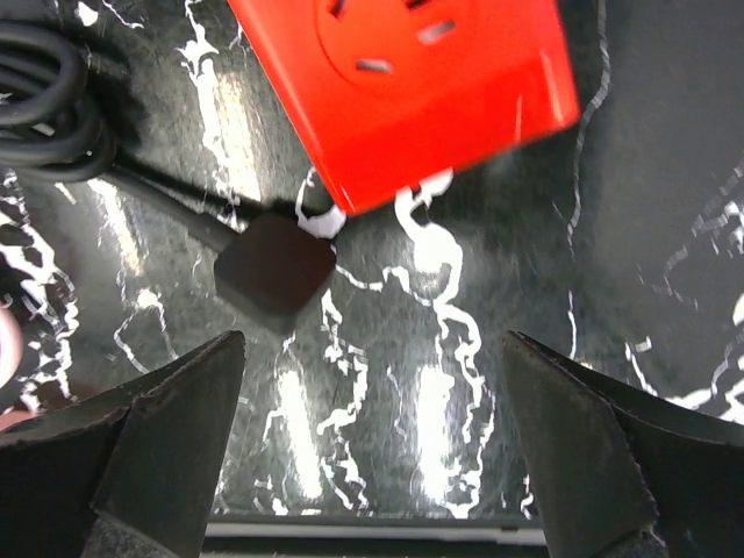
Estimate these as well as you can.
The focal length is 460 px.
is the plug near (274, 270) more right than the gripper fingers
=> No
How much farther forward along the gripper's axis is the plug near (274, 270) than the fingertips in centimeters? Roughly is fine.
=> 2
